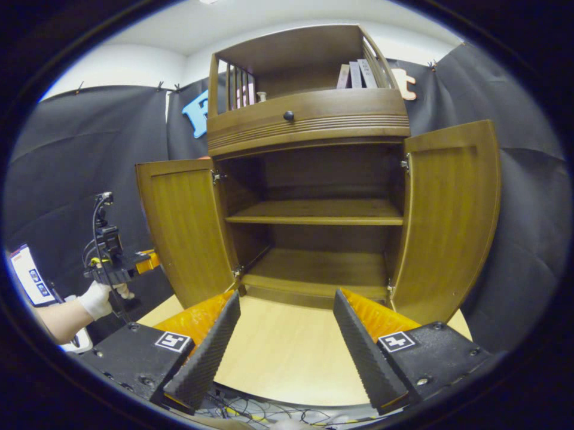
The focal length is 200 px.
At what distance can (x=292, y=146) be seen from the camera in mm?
450

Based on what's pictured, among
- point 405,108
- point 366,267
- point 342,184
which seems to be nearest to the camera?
point 405,108

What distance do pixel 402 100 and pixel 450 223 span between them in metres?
0.343

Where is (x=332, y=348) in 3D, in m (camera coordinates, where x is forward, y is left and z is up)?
(0.411, -0.133, -0.434)

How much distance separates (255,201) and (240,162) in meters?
0.199

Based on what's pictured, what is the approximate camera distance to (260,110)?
0.444 meters

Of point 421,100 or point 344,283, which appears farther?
point 421,100

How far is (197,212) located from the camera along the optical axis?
0.504m

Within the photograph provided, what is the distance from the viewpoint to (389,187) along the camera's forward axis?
66.5 centimetres

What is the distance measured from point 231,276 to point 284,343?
328 millimetres

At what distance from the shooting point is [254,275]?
0.700m

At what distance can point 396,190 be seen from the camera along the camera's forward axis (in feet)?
1.692

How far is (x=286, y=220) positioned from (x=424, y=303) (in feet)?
1.362

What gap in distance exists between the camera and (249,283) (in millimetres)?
649

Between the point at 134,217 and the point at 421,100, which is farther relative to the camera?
the point at 134,217

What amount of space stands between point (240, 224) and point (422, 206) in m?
0.584

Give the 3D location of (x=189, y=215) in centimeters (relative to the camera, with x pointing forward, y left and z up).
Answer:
(48.3, 27.0, -0.2)

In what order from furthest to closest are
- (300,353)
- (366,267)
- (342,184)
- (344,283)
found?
(342,184)
(366,267)
(344,283)
(300,353)

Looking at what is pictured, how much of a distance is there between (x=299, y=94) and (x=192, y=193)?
41.9 centimetres

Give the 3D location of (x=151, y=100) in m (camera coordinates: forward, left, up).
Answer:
(0.753, 0.845, 0.825)

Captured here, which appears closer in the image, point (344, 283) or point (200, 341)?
point (200, 341)

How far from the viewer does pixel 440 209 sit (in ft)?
0.820

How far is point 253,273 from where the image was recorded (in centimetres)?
71.9
